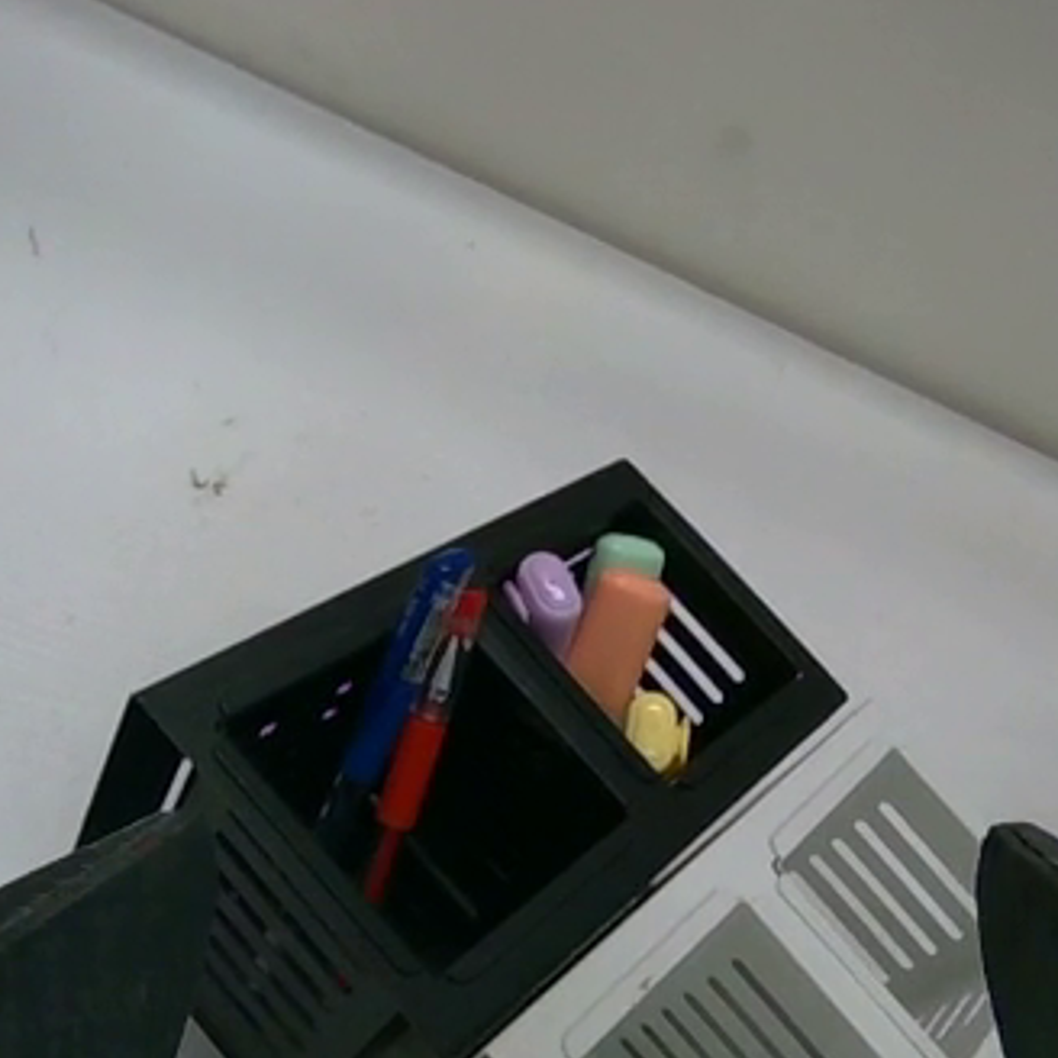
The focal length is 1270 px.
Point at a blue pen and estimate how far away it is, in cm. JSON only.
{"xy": [408, 653], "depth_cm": 31.5}
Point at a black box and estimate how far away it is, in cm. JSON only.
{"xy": [343, 1001], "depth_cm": 28.8}
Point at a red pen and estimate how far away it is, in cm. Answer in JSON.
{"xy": [424, 740], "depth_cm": 32.4}
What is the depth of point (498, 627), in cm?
33.5
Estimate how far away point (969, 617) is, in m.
0.69
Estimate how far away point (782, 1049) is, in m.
0.34
